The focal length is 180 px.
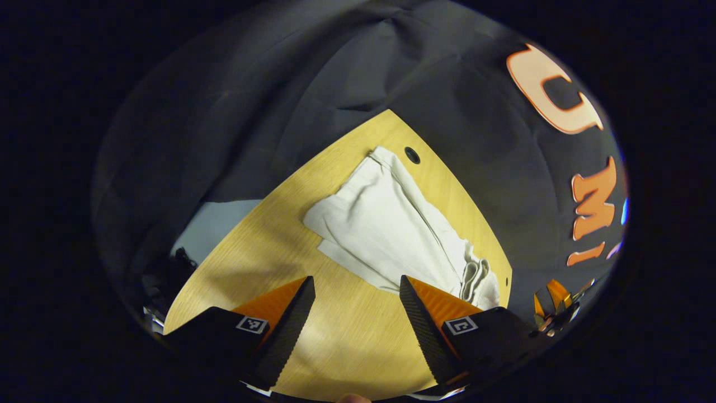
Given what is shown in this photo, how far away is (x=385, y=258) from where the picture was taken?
0.285m

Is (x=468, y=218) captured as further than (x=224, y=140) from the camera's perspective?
Yes

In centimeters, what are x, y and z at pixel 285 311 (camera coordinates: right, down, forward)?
(-4.4, 7.3, 8.3)

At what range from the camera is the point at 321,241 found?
0.237m

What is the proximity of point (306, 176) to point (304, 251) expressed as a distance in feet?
0.423

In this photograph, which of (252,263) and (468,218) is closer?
(252,263)

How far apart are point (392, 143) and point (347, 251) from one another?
0.355 metres

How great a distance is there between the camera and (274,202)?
0.726 ft

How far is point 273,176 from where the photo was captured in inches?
27.48

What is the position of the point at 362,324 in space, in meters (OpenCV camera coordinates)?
(0.007, 0.200, 0.207)

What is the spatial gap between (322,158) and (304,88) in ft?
1.014

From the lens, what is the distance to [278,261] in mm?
192

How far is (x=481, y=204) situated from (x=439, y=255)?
0.392 m

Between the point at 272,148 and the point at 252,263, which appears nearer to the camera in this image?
the point at 252,263

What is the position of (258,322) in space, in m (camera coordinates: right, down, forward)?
(-0.052, 0.070, 0.063)

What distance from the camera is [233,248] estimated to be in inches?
6.52

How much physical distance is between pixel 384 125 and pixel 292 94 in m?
0.299

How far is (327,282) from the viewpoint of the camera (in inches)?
8.42

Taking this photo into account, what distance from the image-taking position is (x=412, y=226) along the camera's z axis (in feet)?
1.198

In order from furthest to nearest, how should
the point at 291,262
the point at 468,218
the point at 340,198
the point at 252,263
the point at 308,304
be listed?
the point at 468,218, the point at 340,198, the point at 291,262, the point at 252,263, the point at 308,304

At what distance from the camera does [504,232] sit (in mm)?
579

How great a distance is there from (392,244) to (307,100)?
0.488m

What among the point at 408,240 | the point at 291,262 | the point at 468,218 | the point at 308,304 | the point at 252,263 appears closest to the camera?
the point at 308,304
